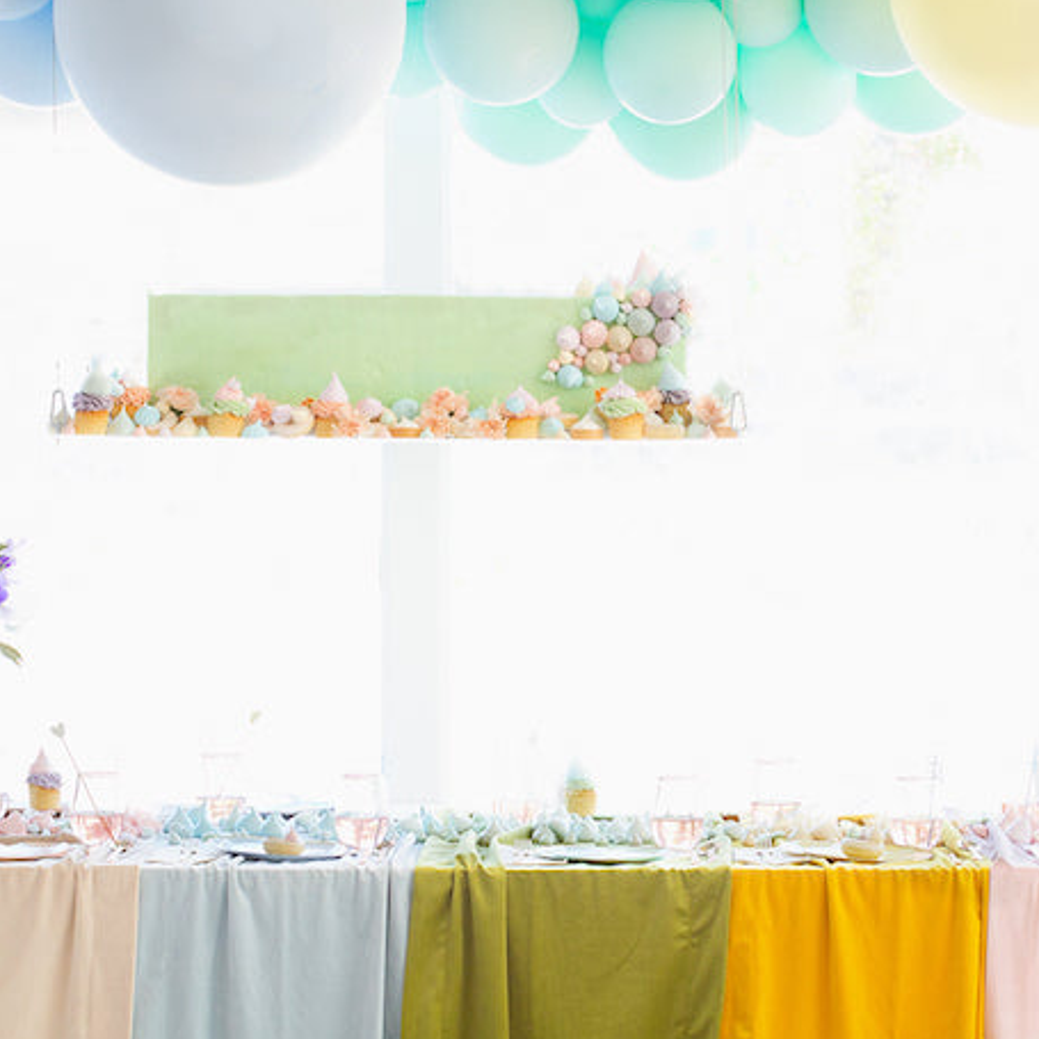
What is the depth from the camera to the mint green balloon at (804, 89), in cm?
369.3
